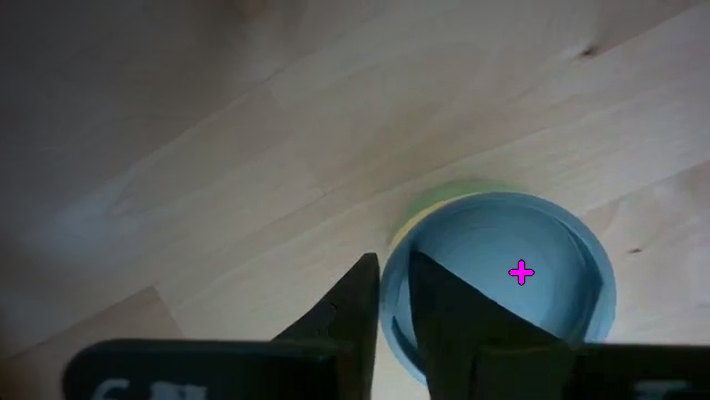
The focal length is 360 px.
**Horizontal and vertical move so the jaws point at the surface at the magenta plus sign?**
4.7 cm right, 1.0 cm down

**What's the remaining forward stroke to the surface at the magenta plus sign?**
around 1.2 cm

